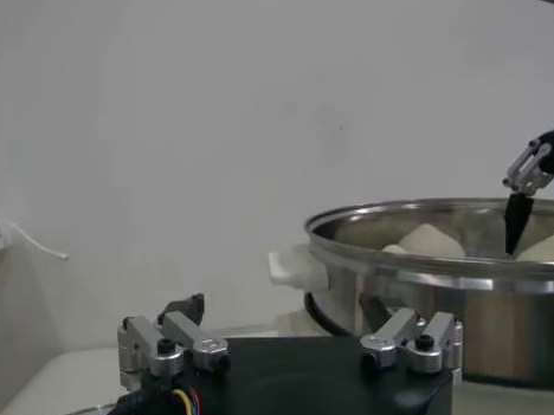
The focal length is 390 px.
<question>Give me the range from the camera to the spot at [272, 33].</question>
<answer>59.5 centimeters</answer>
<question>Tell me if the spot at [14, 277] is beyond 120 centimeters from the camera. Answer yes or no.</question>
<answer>no</answer>
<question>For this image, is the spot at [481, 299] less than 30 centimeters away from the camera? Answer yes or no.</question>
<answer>yes</answer>
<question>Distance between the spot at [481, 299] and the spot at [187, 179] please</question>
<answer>47.8 centimeters</answer>
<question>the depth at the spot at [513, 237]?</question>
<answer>41.0 centimeters</answer>
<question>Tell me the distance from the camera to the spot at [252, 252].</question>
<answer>64.1 centimeters</answer>
